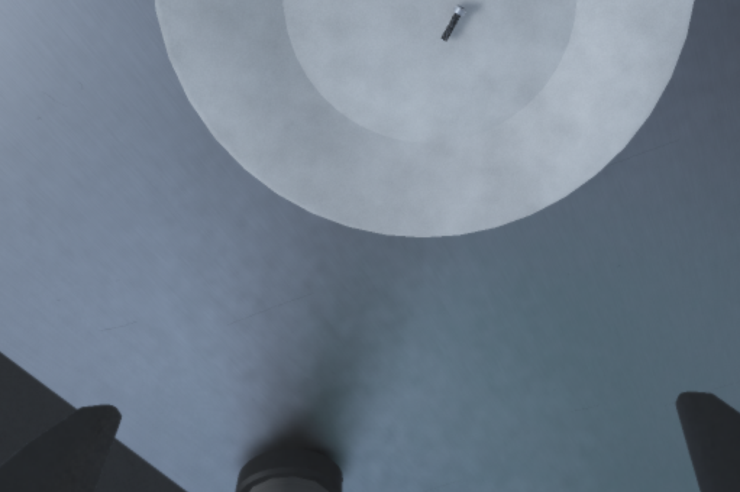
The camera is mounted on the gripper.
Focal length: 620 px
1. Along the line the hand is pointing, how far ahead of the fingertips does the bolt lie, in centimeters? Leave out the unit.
24.5
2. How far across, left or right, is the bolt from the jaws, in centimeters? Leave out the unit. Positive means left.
-1.4
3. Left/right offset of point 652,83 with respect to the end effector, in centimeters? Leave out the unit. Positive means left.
-12.3
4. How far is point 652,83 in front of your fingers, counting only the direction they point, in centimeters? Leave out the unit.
23.9
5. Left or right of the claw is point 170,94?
left
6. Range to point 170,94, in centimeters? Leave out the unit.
33.6
